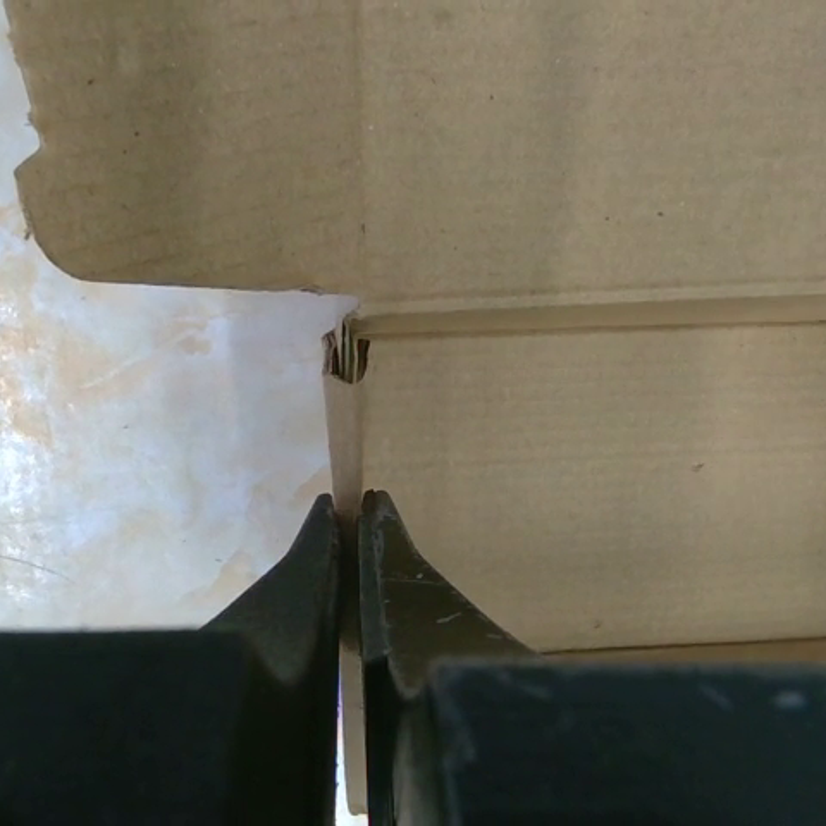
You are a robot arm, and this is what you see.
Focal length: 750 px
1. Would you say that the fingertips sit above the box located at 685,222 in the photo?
no
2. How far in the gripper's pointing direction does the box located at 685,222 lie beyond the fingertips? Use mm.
57
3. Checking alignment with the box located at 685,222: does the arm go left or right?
right
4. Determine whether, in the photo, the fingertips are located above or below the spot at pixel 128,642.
above
